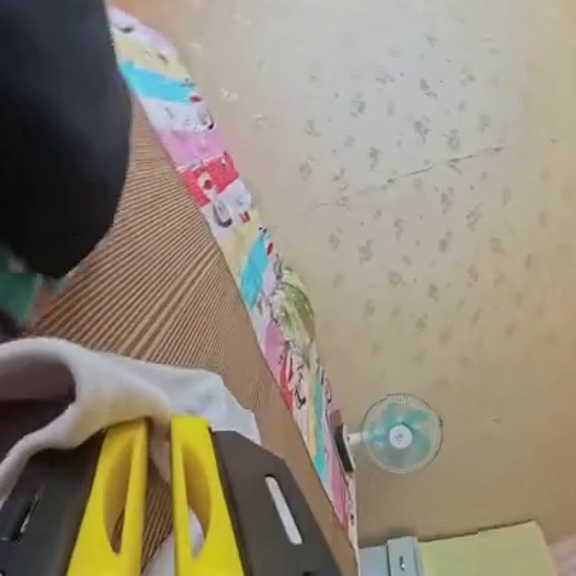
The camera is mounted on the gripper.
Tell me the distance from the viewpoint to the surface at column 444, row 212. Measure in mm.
Estimated at 1779mm.

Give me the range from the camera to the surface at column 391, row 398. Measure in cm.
About 183.1cm from the camera.

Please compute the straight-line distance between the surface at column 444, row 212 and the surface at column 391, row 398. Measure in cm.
My estimate is 85.6cm.

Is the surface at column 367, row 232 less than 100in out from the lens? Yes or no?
Yes

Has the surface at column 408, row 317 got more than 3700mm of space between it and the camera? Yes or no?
No

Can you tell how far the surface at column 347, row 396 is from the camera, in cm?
Approximately 205.8cm.

